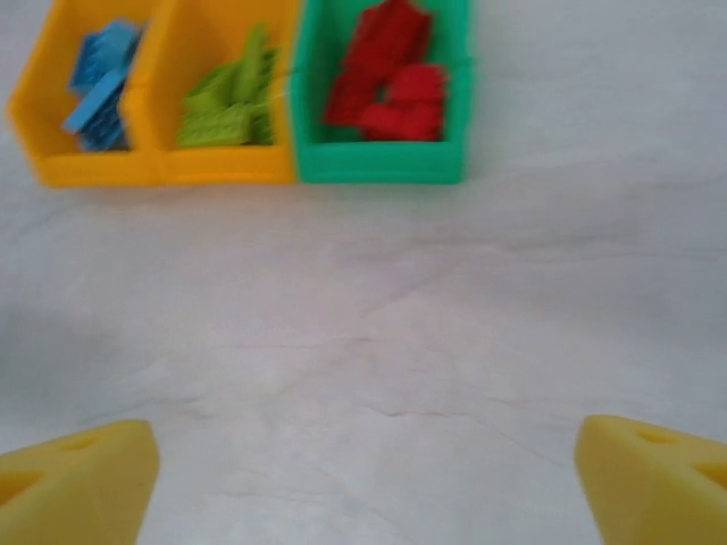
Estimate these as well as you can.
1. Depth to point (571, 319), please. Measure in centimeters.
29.1 cm.
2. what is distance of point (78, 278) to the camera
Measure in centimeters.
38.3 cm.
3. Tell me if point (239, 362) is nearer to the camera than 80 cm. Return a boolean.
True
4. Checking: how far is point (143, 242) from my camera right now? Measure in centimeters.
38.2 cm.
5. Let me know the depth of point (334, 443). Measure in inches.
11.6 in.
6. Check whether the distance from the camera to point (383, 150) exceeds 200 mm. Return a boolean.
True
